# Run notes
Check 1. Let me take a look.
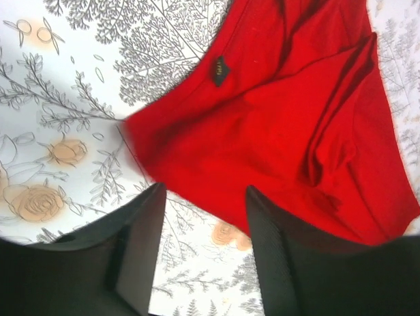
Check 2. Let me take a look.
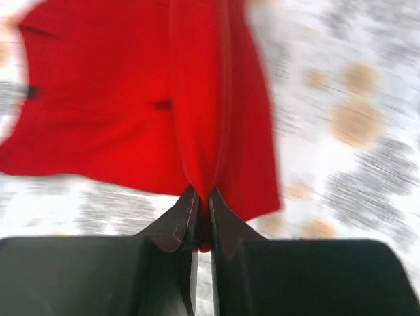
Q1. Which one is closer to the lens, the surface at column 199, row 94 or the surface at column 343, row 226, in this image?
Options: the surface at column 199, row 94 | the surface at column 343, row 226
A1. the surface at column 199, row 94

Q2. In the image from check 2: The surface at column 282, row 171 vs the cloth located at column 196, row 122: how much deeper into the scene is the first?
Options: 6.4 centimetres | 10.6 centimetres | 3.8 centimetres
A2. 10.6 centimetres

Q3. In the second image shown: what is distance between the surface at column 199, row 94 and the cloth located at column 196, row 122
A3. 1.5 centimetres.

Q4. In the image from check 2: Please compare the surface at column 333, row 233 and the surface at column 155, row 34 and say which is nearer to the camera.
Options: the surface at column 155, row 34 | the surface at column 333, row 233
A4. the surface at column 333, row 233

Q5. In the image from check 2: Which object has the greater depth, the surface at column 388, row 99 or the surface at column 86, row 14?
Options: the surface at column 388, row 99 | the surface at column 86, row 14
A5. the surface at column 86, row 14

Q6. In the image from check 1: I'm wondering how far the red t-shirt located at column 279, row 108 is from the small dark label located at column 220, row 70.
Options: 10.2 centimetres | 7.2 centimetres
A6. 7.2 centimetres

